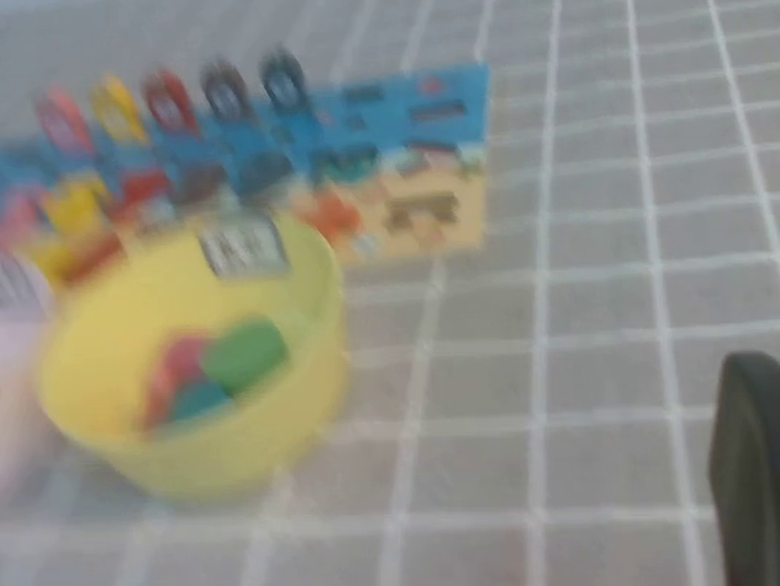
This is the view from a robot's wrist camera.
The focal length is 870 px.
the yellow bowl, width -> 4.2 in
camera to the yellow bowl distance pls -> 14.6 in
